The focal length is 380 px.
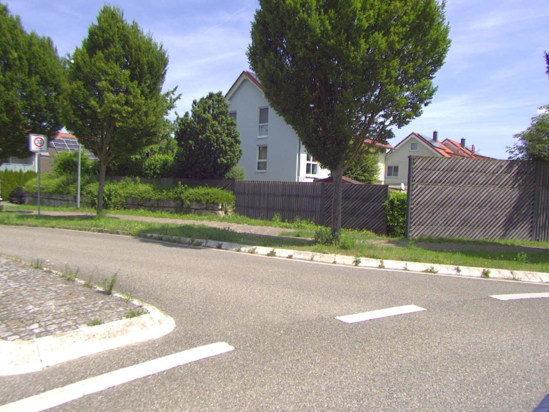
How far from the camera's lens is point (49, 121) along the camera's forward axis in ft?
59.5

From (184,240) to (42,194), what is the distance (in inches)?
774

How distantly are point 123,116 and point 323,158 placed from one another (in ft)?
27.5

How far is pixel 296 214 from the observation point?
19182mm

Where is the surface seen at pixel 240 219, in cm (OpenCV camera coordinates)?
(-159, 59, 1774)

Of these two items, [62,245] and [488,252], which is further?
[488,252]

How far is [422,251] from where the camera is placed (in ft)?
31.5

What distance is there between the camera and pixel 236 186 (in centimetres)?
2044

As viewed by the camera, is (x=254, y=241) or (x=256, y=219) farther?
(x=256, y=219)

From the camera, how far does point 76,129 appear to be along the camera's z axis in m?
14.4

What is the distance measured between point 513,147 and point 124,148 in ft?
49.5

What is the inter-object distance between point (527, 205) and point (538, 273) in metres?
7.84

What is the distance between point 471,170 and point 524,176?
211 cm

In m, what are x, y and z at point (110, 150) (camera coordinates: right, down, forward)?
(-6.66, -2.18, 15.20)

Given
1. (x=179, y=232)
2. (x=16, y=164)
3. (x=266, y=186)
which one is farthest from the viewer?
(x=16, y=164)

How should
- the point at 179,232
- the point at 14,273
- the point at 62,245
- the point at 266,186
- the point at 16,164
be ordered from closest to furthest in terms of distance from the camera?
the point at 14,273
the point at 62,245
the point at 179,232
the point at 266,186
the point at 16,164

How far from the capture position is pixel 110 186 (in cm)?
2194

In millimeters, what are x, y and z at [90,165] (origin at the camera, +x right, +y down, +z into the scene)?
(-11815, -2462, 23919)

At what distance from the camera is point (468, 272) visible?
8131mm

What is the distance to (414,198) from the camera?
13934mm

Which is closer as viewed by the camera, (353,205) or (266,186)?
(353,205)

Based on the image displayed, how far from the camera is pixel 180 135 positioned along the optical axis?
2078 centimetres

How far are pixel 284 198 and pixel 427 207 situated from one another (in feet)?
23.9
